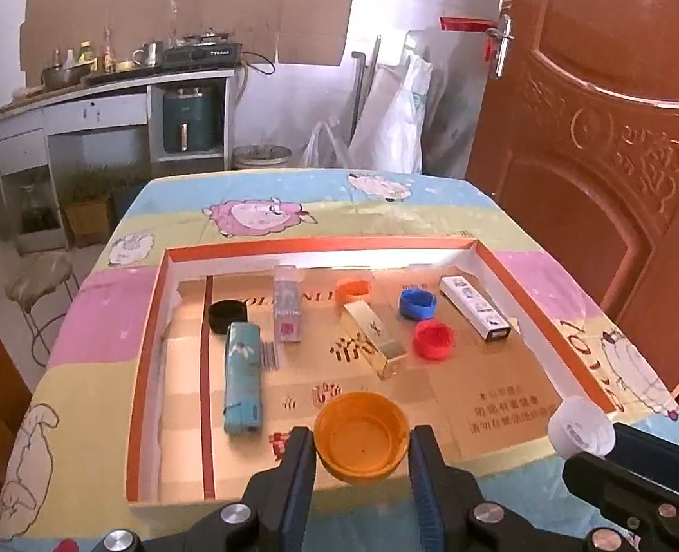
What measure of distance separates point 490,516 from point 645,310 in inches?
26.51

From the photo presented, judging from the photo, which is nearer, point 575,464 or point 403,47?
point 575,464

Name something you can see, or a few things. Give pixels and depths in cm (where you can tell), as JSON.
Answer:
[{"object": "small orange cap", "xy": [353, 292]}, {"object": "orange lid", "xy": [362, 436], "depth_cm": 11.9}, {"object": "shallow cardboard tray", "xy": [146, 375], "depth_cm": 21.8}, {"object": "teal lighter", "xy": [242, 377], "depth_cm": 22.9}, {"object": "red cap", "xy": [433, 340], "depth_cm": 28.5}, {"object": "white printed box", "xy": [475, 308], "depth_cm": 31.2}]

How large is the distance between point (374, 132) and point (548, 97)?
0.799 meters

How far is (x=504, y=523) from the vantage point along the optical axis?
2.56 inches

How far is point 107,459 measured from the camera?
0.604ft

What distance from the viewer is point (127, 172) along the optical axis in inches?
65.73

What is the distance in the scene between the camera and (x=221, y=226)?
17.03 inches

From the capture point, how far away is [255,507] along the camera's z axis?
7.7 centimetres

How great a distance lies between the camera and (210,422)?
214mm

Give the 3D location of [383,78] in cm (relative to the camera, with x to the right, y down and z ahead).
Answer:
(16.7, -83.4, 150.1)

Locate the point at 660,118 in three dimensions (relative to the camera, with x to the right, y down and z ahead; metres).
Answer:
(0.522, -0.292, 0.460)

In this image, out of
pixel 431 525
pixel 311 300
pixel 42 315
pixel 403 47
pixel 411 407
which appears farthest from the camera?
pixel 403 47

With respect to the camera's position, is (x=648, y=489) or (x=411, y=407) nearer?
(x=648, y=489)

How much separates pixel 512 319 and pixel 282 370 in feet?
0.672

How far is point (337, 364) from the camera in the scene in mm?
261

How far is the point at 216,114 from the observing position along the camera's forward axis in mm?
1548

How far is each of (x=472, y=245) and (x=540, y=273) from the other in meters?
0.105
